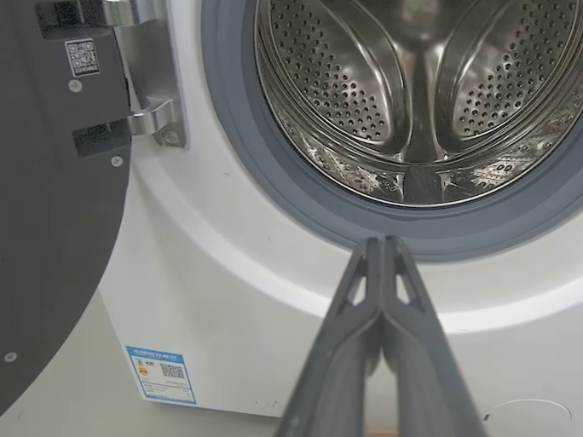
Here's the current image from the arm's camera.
Question: The point at (220, 365) is further than the point at (256, 301) by how much?
Answer: 8.2 cm

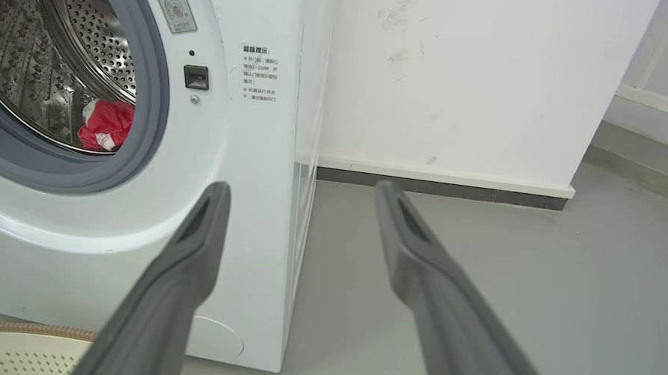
Question: The point at (666, 304) is further than the point at (630, 364) by how much?
Answer: 13.2 cm

